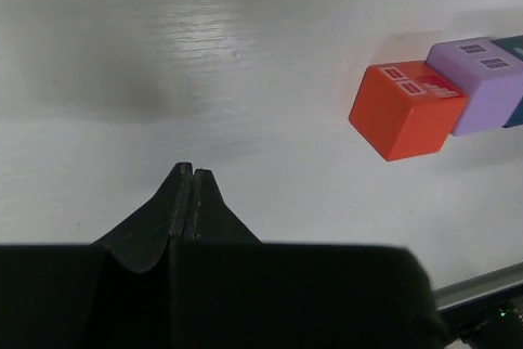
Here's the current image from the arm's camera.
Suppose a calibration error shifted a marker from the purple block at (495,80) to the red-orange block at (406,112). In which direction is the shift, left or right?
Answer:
left
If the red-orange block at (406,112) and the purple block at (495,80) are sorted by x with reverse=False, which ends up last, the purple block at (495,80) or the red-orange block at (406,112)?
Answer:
the purple block
